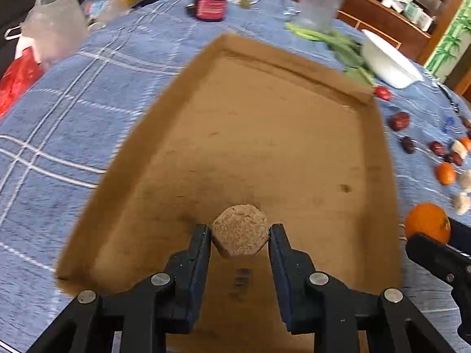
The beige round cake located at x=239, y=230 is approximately 2.7 centimetres in width.
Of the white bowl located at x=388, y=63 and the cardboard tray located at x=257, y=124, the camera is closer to the cardboard tray.
